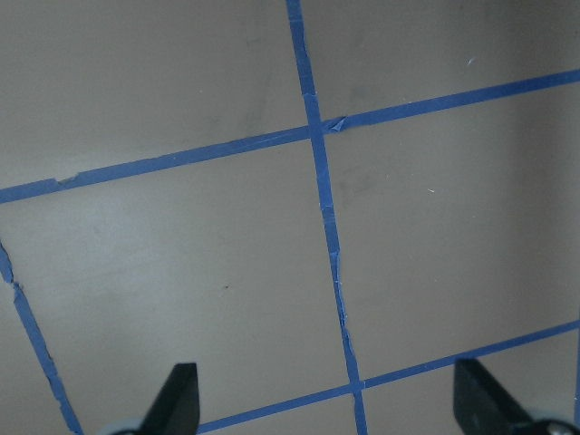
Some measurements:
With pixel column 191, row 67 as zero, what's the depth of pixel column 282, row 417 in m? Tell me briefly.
About 0.097 m further away.
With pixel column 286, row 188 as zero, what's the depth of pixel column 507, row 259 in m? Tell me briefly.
About 0.052 m further away.
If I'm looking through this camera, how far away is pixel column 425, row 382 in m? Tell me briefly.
Around 0.400 m.
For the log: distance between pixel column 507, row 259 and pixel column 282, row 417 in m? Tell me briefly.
About 0.249 m.
